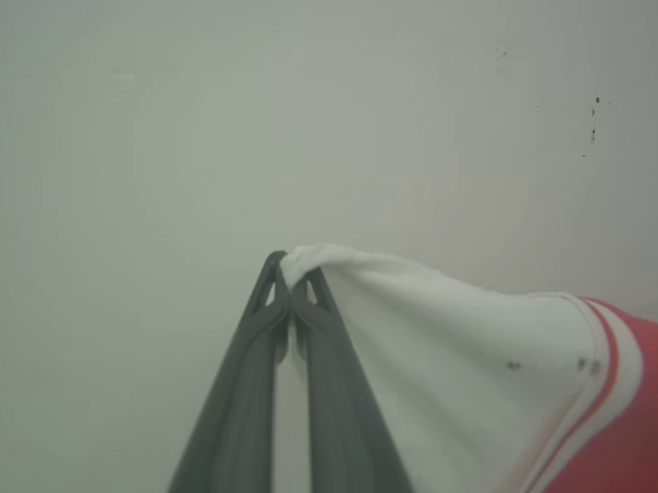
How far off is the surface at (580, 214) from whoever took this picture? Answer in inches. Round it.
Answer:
Around 12 inches.
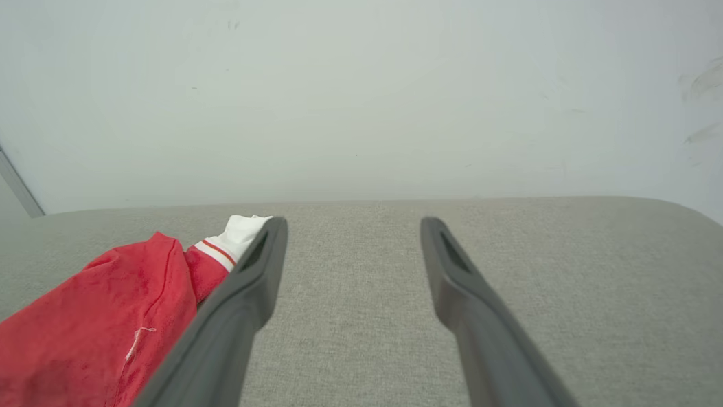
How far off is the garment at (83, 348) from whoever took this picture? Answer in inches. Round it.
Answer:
Around 9 inches.
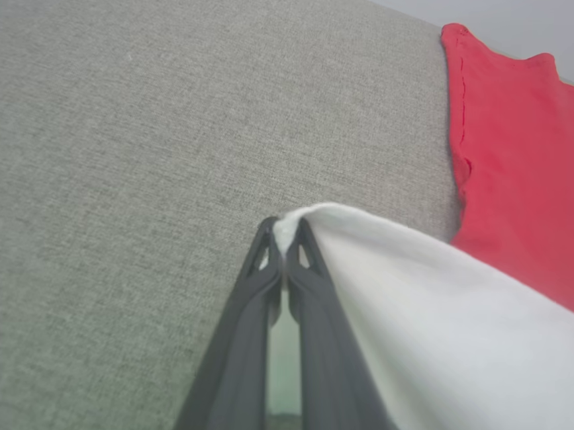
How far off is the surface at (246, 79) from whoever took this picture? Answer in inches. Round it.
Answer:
Around 7 inches.
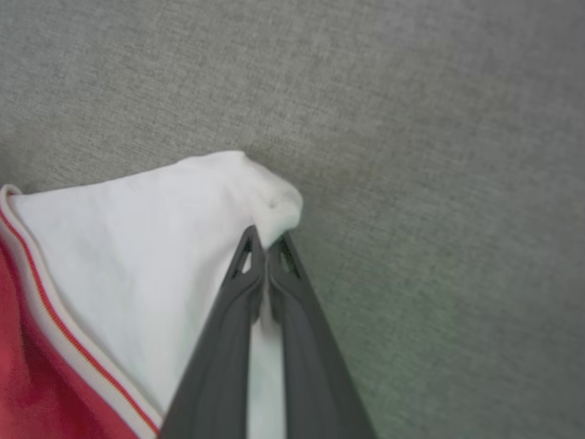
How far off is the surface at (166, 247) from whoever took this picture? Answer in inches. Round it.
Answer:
Around 4 inches.
